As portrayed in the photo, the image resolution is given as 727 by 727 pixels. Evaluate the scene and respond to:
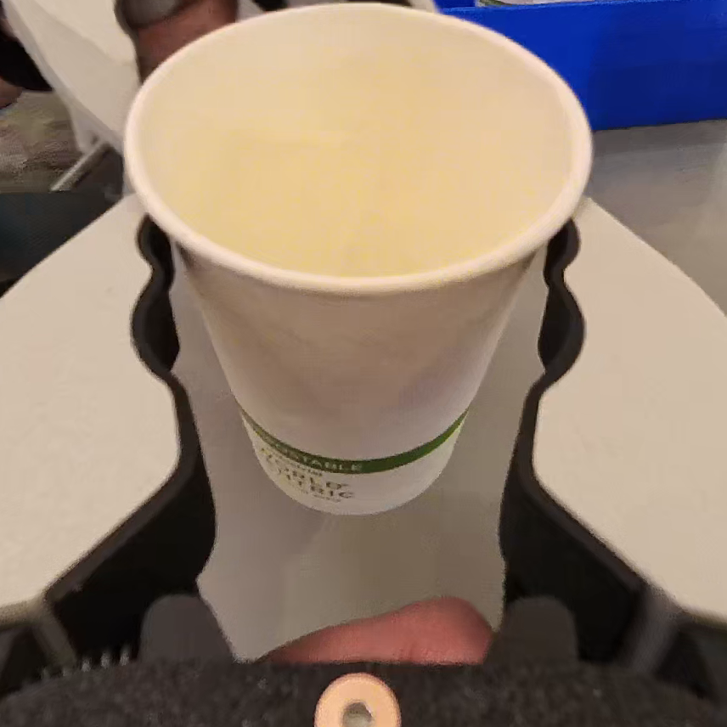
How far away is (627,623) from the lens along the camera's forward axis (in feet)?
0.231

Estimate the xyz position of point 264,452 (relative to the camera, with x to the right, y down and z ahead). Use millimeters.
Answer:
(-25, 19, 178)

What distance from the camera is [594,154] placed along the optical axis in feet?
1.443

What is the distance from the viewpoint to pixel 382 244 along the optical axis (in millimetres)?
177

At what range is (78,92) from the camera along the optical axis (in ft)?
0.469

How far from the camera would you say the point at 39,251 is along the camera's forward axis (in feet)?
1.334

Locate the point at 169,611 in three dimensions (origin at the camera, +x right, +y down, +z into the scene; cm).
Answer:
(-1.7, 2.0, 6.4)

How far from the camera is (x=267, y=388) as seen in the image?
140 mm

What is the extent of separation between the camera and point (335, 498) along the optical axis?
0.582 ft

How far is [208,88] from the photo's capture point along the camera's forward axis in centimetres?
14.0

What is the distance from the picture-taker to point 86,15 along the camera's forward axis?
14.3 centimetres
